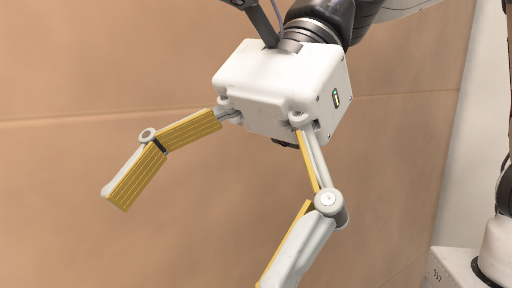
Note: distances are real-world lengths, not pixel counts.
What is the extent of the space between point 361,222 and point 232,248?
432 millimetres

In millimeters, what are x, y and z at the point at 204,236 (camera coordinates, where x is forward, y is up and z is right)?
(549, -149, -83)

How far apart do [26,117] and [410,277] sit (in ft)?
4.20

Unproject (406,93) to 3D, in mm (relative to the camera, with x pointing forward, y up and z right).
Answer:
(903, 133, 398)

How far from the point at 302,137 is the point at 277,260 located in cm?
8.5

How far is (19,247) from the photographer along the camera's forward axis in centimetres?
37.7

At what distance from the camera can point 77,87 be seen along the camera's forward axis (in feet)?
1.25

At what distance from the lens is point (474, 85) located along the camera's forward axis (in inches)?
44.09

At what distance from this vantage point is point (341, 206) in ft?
0.63

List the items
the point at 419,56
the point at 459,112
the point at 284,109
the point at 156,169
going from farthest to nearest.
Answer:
1. the point at 459,112
2. the point at 419,56
3. the point at 156,169
4. the point at 284,109

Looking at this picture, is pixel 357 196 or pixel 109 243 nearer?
pixel 109 243

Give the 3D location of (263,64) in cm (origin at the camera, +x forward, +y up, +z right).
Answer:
(27.0, 6.3, 0.6)

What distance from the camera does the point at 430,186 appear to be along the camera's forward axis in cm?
116.3

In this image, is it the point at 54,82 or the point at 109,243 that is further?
the point at 109,243

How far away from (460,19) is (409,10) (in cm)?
85.2

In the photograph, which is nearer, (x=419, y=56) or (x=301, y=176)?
(x=301, y=176)

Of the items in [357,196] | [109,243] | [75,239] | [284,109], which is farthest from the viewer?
[357,196]

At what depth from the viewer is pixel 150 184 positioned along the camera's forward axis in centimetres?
46.6

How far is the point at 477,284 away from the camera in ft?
2.08

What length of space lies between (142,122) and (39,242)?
18.0cm

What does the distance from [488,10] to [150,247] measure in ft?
3.91

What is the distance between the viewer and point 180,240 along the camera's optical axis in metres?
0.52

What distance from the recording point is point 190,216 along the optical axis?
52.2 centimetres
